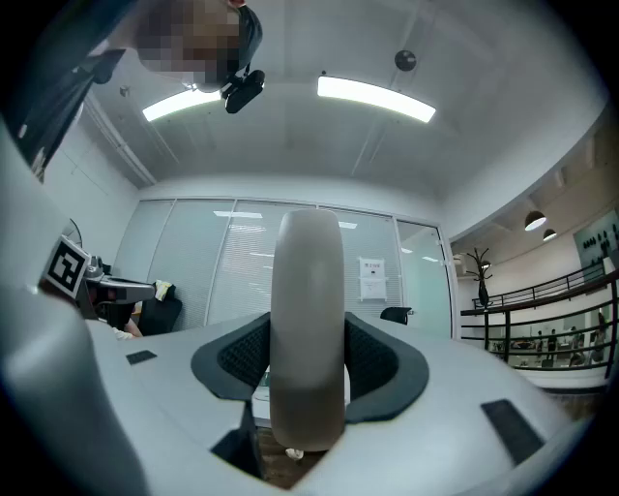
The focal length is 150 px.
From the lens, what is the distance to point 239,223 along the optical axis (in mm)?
1703

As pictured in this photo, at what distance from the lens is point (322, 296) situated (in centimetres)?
8.4

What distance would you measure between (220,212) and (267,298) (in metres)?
1.27

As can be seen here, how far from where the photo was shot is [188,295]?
135.0cm

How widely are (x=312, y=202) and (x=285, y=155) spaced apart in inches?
41.42

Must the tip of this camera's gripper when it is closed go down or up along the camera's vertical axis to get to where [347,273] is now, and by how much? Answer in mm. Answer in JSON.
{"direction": "down", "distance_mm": 265}

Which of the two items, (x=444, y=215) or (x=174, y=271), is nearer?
(x=174, y=271)

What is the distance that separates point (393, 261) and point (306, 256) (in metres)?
1.87

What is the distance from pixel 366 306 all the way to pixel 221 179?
8.559ft

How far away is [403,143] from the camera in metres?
1.86

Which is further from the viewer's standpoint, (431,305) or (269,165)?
(269,165)

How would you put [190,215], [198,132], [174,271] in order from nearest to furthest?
[174,271] < [190,215] < [198,132]

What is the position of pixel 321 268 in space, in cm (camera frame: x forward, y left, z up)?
(8.9, -0.7, -1.5)

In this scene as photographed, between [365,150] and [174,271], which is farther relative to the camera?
[365,150]

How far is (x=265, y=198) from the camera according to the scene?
183.3 centimetres

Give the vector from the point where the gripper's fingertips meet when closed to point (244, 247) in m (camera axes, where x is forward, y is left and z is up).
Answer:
(1.490, 0.740, 0.019)

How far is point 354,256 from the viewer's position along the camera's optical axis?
1.63 meters

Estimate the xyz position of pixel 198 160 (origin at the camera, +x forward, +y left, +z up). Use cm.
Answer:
(209.3, 203.0, 154.4)

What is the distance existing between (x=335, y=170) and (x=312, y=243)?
2.33 meters

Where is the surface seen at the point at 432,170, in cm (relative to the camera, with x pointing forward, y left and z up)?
(211.0, -232.8, 138.8)

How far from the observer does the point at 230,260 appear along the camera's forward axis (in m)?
1.53

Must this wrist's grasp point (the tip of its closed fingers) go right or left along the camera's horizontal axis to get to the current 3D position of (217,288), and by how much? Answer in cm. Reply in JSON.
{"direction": "left", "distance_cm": 99.9}

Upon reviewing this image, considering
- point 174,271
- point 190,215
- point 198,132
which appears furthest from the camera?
point 198,132

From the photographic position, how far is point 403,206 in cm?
194.2

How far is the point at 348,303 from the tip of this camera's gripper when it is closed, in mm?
1509

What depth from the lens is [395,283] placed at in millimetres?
1545

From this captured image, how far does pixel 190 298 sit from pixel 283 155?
240.5cm
